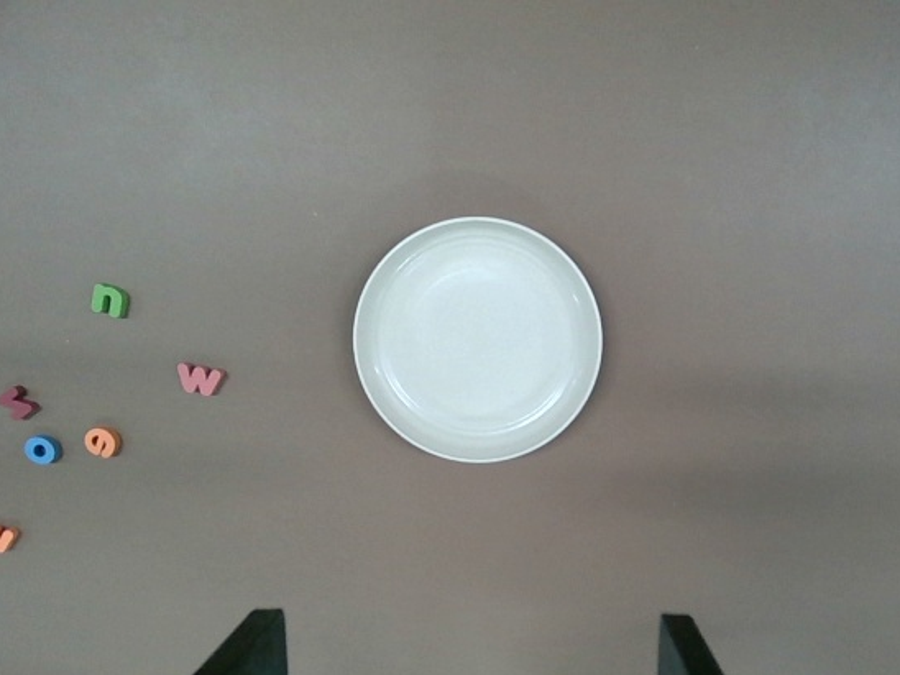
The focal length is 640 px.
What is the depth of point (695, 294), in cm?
52.2
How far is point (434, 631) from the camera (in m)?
0.603
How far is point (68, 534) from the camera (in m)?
0.575
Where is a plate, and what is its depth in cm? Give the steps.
Location: (477, 316)
Edge pixels: (353, 339), (601, 339)
Span in pixels = 601 − 353 = 248 px
Physical span ≈ 19.8 cm
Depth = focal length × physical span / span in pixels = 640 × 19.8 / 248 = 51.1 cm
